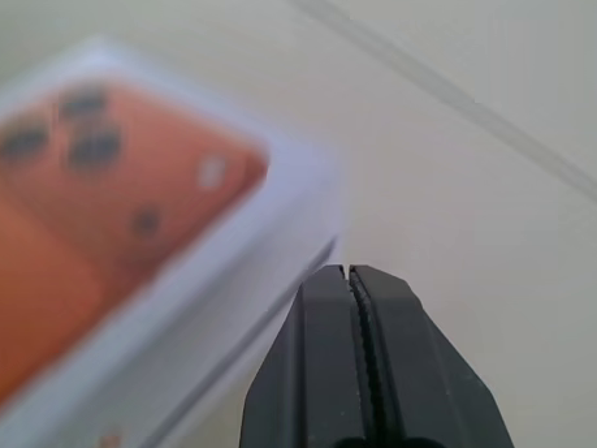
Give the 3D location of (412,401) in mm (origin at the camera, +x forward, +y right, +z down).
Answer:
(61, 14, 21)

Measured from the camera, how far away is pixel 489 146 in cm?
22.3

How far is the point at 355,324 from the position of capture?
2.97 inches

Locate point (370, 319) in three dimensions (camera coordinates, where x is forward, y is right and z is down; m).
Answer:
(0.074, 0.010, 0.014)

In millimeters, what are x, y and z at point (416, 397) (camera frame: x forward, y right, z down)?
(62, 14, 21)

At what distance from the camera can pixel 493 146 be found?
8.79 inches

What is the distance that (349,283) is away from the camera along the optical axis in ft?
0.283

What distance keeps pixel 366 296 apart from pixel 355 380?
0.018 m

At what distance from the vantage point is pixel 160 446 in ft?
0.412

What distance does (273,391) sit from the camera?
6.5cm

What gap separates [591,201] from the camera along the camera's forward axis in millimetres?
211

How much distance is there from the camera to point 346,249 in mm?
157

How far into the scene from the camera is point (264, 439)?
0.194 ft

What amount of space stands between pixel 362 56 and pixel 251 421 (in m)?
0.216

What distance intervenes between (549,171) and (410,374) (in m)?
0.185

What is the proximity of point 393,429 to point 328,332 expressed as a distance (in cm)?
1.6
